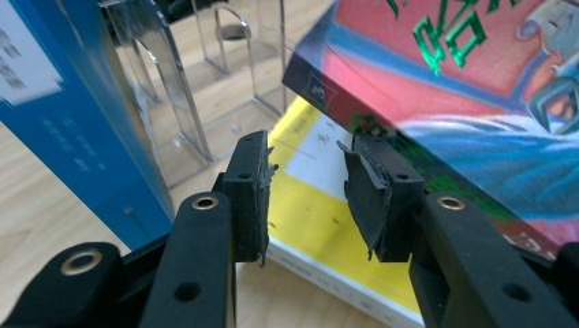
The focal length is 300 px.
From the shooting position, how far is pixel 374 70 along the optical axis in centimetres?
10.6

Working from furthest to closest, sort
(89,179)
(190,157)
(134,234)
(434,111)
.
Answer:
1. (190,157)
2. (134,234)
3. (89,179)
4. (434,111)

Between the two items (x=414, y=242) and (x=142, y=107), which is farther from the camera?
(x=142, y=107)

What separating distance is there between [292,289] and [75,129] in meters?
0.14

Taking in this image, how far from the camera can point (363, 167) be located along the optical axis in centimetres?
9.5

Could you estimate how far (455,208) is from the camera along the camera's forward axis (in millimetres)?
71

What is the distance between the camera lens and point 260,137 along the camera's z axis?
0.11 metres

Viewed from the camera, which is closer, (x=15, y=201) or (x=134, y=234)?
(x=134, y=234)

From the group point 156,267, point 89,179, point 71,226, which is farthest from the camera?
point 71,226

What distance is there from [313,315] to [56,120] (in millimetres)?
154

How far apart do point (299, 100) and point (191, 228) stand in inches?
5.78

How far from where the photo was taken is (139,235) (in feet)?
0.56

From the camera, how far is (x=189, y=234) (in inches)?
2.49

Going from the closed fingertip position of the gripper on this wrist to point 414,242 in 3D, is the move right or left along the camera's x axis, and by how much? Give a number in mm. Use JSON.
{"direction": "right", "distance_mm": 24}

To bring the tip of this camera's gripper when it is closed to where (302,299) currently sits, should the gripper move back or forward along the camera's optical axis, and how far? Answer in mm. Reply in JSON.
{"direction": "forward", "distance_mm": 60}

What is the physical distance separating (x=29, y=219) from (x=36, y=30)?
7.04 inches

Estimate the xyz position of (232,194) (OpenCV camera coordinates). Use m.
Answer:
(-0.015, 0.008, 0.079)

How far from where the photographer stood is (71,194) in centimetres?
22.1

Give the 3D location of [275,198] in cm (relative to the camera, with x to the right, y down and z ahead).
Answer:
(-0.7, 1.9, 15.8)

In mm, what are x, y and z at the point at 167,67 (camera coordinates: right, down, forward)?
(-78, -62, 189)

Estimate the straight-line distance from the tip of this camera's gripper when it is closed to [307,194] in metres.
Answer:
0.05

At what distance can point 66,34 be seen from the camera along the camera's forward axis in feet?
0.35

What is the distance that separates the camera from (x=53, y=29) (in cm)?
9.5

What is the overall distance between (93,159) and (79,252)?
0.08 m

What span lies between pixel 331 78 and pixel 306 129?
0.08 m

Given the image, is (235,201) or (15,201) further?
(15,201)

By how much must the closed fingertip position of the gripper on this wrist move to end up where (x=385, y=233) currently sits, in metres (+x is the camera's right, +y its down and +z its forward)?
(0.016, 0.013, -0.030)
